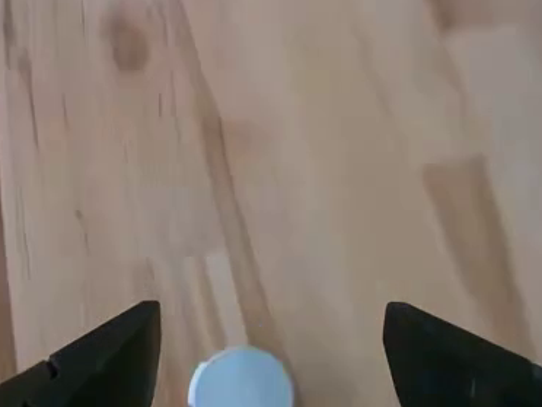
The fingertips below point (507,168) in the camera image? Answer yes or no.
Yes.

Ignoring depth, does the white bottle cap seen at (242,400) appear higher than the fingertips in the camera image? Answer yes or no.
No.

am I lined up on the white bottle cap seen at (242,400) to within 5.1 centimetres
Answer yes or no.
yes

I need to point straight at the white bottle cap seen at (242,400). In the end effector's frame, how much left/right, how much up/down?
Go 0.9 centimetres left and 2.5 centimetres down.

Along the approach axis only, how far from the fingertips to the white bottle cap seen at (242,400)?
0.5 centimetres in the pointing direction.

